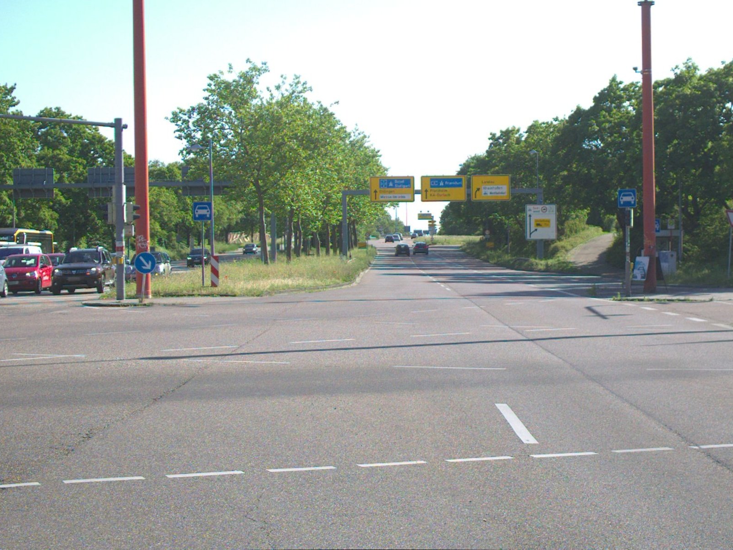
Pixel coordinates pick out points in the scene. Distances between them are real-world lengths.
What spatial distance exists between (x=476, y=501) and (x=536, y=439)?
316cm

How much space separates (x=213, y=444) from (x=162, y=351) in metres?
10.9

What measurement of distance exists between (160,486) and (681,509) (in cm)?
342

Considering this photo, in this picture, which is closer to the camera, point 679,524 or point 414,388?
point 679,524

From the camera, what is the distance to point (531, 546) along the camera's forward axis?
27.7 ft

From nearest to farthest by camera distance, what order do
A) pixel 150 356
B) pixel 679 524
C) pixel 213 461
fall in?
pixel 679 524
pixel 213 461
pixel 150 356

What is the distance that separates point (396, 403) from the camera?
15672 mm

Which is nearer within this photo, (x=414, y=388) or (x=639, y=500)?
(x=639, y=500)

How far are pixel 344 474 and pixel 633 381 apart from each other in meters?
8.19

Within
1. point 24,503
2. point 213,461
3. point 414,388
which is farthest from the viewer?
point 414,388

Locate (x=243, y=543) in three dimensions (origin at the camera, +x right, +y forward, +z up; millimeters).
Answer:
(-656, 8383, -1426)

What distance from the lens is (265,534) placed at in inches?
342

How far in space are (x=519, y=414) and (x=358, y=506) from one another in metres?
5.36

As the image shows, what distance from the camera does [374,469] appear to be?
11.2 metres

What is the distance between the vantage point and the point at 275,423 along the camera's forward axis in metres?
13.9

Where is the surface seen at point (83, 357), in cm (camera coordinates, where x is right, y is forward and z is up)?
(-395, 2191, -114)

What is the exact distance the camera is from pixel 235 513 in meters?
9.40

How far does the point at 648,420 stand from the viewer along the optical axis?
14.3 metres

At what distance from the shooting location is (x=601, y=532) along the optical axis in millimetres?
8770

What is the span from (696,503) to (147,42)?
40.0m

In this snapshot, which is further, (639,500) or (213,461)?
(213,461)

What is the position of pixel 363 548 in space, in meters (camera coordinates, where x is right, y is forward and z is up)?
(-0.01, 8.28, -1.43)

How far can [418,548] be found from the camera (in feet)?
27.0
